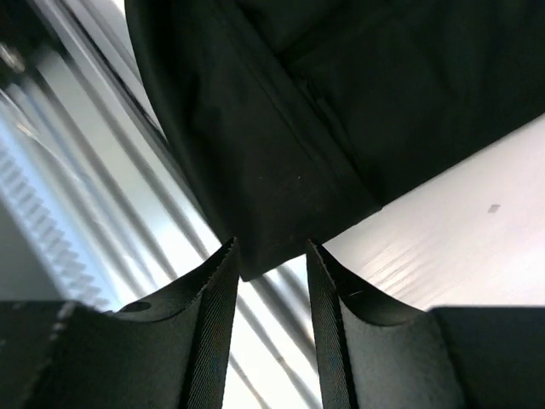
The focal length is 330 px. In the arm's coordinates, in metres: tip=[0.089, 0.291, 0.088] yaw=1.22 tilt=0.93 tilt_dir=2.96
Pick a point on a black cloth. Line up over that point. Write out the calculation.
Black cloth: pixel (303, 111)
Where the gripper would land: (294, 230)
Gap right in the picture ≈ 0.008 m
Gap up in the picture ≈ 0.077 m
Picture right, in the arm's axes = (cos(yaw), sin(yaw)) = (cos(1.22), sin(1.22)) = (0.344, 0.939)
Picture up, in the arm's axes = (-sin(yaw), cos(yaw)) = (-0.939, 0.344)
Move = gap right × picture right + gap up × picture up = 0.008 × (0.344, 0.939) + 0.077 × (-0.939, 0.344) = (-0.070, 0.034) m
Goal = tip + move = (0.089, 0.291) + (-0.070, 0.034) = (0.019, 0.325) m
Length of the move = √((-0.070)² + 0.034²) = 0.078 m
Lined up to begin with (within 0.02 m)? 0.078 ≥ 0.02, so no
